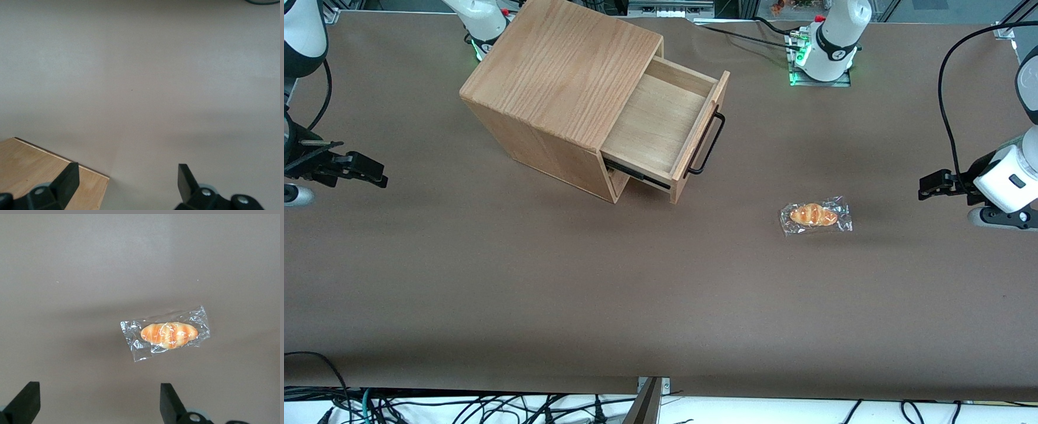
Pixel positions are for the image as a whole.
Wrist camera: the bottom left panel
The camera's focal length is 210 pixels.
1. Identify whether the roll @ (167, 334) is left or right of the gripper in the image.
right
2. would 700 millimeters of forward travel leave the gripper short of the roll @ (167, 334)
no
